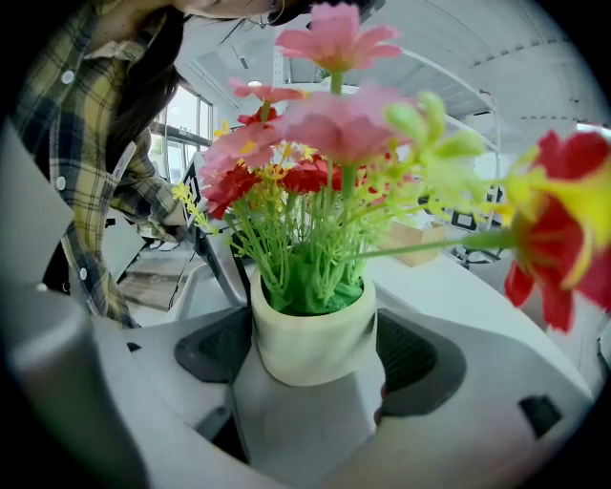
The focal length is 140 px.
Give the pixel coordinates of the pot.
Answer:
(314,335)

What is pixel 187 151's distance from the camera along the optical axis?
3.506 metres
